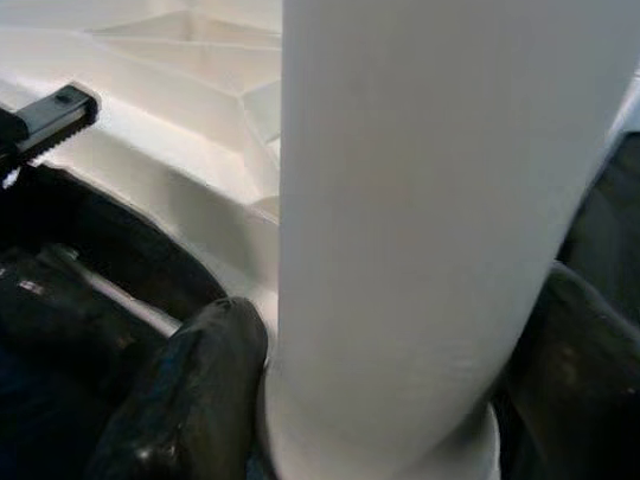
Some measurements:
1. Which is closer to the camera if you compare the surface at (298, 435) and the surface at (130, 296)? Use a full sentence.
Out of the surface at (298, 435) and the surface at (130, 296), closest to the camera is the surface at (298, 435).
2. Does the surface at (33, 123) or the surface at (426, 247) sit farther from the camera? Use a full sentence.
Of the two, the surface at (33, 123) and the surface at (426, 247), the farther is the surface at (33, 123).
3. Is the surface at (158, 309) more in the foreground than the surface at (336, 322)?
no
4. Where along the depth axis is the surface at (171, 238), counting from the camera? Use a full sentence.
The surface at (171, 238) lies at roughly 5.6 inches from the camera.
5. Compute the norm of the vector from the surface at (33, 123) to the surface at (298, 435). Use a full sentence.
The straight-line distance between the surface at (33, 123) and the surface at (298, 435) is 4.4 inches.
